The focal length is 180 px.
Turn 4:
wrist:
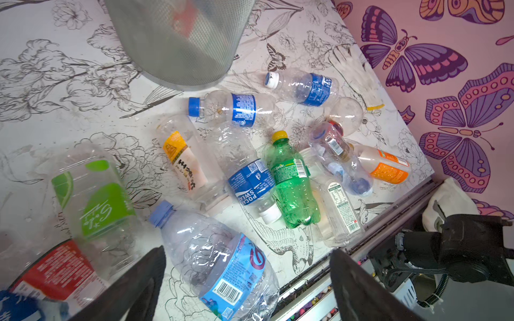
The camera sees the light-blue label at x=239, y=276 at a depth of 24 cm.
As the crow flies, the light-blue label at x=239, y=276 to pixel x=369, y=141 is 45 cm.
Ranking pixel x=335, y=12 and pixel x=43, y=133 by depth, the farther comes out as pixel x=335, y=12.
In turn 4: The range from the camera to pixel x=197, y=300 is 25 cm.
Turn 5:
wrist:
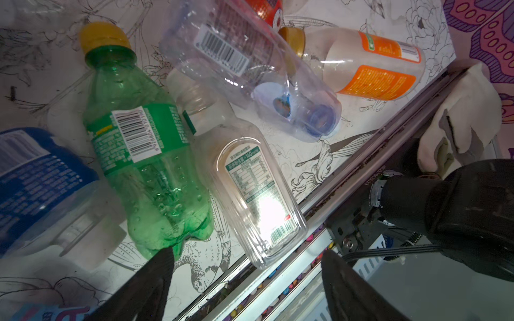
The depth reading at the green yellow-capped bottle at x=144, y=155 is 12 cm.
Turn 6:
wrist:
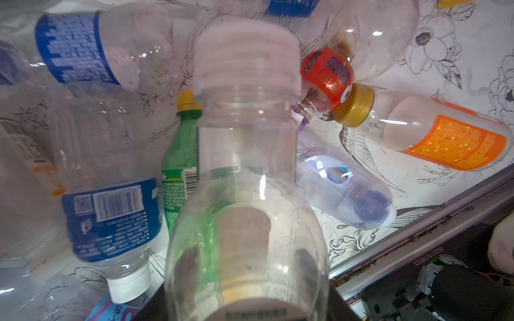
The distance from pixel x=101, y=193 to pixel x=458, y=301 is 36 cm.
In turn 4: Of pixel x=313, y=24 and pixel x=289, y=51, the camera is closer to pixel x=289, y=51.
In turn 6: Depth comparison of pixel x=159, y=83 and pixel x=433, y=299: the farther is pixel x=433, y=299.
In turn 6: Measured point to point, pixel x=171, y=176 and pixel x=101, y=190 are 5 cm apart.
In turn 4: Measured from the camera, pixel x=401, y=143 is 51 cm away.
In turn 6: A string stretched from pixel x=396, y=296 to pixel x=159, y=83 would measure 35 cm.
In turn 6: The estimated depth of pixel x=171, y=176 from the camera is 14 cm.
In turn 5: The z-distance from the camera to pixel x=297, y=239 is 15 cm.
